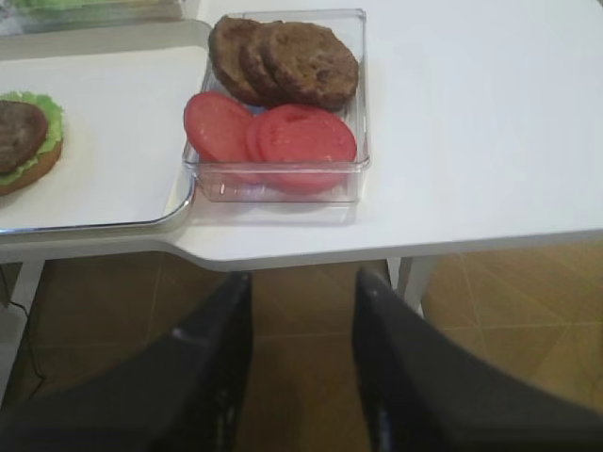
1. alignment move for the brown patty at [311, 63]? Report lengths in centimeters.
0.9cm to the right and 4.1cm up
2. Tell me whether the jaws would still fall short of the brown patty at [311, 63] once pushed 45cm along their axis. Yes or no?
No
